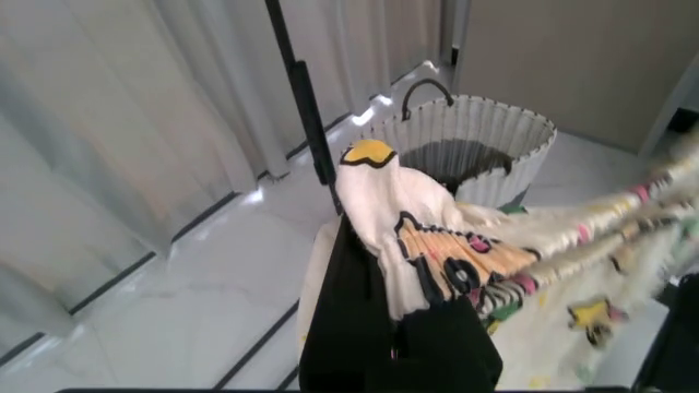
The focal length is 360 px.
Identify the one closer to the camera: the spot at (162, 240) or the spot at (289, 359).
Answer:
the spot at (289, 359)
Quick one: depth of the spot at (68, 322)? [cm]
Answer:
117.1 cm
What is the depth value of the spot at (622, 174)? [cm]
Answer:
127.2 cm
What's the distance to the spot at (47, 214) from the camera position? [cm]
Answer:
105.8 cm
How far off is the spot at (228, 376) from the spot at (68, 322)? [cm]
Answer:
62.2 cm
